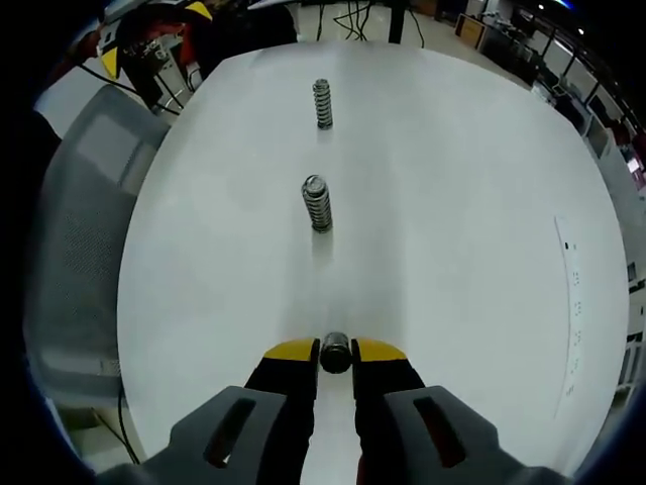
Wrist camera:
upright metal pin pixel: <318, 202>
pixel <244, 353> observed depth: 5.6 in
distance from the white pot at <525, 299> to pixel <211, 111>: Not in the image
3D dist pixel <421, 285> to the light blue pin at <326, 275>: Not in the image
